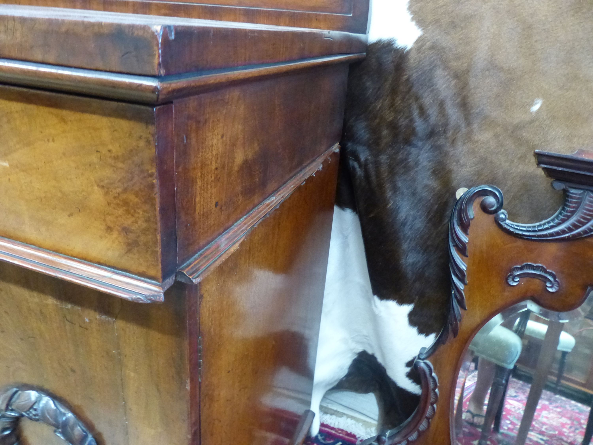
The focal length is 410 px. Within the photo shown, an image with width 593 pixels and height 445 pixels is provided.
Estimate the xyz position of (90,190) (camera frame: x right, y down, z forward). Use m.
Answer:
(-0.14, -0.02, 0.28)

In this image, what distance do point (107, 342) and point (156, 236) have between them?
15 centimetres

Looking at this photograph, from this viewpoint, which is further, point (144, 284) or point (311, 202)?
point (311, 202)

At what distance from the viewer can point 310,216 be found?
0.60m

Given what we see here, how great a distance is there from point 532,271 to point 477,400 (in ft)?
0.83

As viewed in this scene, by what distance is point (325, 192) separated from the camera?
0.67m

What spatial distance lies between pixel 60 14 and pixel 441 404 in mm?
708

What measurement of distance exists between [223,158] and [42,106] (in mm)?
123

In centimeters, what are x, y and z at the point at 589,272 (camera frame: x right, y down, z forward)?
(37, 6, 53)

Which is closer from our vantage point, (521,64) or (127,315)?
(127,315)

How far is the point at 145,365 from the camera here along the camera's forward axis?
343mm

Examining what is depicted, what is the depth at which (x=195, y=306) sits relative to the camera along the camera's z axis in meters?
0.32

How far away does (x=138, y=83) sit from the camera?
218 mm

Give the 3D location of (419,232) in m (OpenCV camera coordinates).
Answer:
(0.20, 0.02, 0.69)

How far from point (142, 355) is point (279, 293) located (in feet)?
0.68

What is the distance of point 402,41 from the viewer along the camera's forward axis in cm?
64

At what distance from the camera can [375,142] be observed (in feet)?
2.26

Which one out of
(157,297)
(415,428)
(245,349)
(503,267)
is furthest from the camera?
(415,428)

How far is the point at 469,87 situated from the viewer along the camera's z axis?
0.62 meters

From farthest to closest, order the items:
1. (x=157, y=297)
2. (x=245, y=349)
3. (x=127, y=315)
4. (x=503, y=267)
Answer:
(x=503, y=267) → (x=245, y=349) → (x=127, y=315) → (x=157, y=297)

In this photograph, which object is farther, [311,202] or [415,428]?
[415,428]

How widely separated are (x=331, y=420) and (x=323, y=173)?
65 centimetres

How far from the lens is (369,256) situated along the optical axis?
2.46ft
